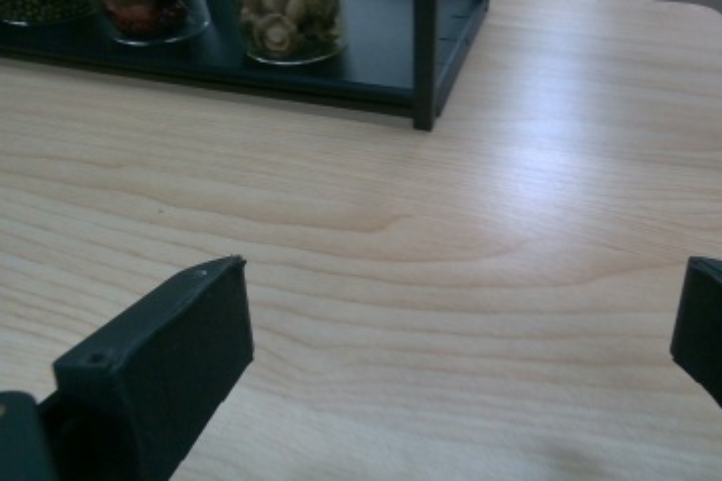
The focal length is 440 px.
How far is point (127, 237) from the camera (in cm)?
16.7
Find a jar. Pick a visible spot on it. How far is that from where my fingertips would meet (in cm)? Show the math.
Where the fingertips would meet: pixel (458, 265), depth ≈ 11.2 cm
Jar: pixel (293, 29), depth ≈ 24.6 cm
Ahead = object depth − fingertip depth = 24.6 − 11.2 = 13.4 cm
Right of the fingertips ≈ -8.3 cm
Down from the fingertips ≈ -12.7 cm
Total distance = √(ahead² + right² + down²) = √(13.4² + (-8.3)² + (-12.7)²) = 20.2 cm
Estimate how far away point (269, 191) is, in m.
0.188
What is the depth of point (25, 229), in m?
0.169
